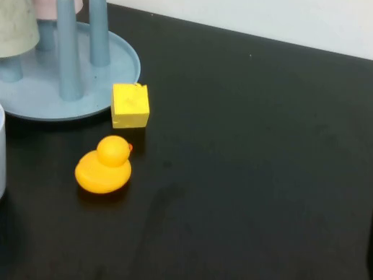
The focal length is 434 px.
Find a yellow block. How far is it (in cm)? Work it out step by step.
Position in the image: (130, 105)
Edge pixels: (130, 84), (130, 128)
Size in the image = 128 − 84 = 44 px
Real size ≈ 4.1 cm
Depth = focal length × real size ÷ size in the image = 434 × 4.1 ÷ 44 = 40.4 cm
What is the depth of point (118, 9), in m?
0.550
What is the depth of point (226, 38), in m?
0.552
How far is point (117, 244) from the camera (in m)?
0.315
